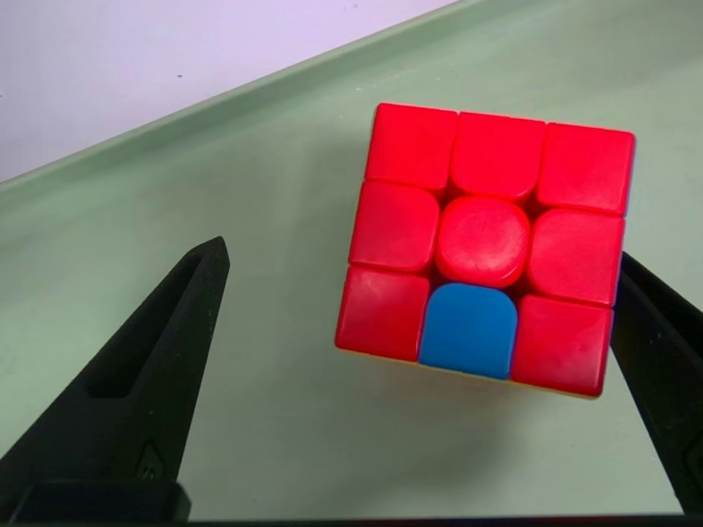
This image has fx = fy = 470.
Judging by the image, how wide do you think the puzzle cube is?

0.056 m

